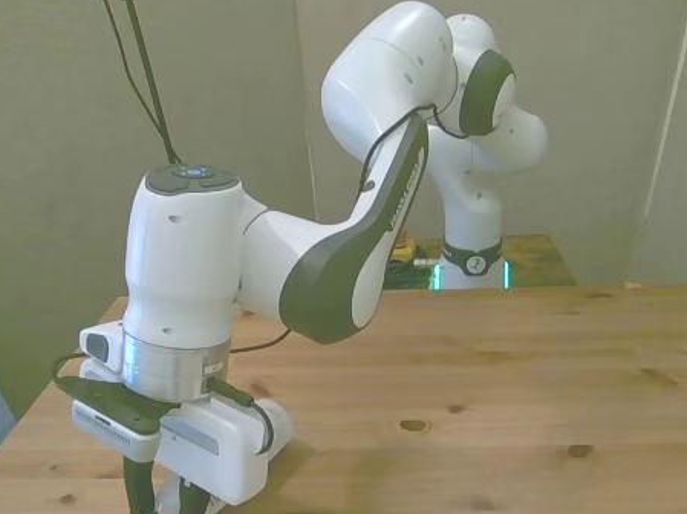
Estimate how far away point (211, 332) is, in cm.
47.1
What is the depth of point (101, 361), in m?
0.504
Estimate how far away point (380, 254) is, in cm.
52.2
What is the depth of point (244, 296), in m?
0.517
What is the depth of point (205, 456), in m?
0.490
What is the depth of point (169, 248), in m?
0.428
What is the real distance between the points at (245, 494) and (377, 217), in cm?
25.8
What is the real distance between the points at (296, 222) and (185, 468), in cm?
22.9
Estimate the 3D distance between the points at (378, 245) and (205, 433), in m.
0.214
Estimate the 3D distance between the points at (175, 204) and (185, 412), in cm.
17.0
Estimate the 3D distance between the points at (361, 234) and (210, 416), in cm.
19.3
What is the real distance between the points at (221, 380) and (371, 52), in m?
0.354
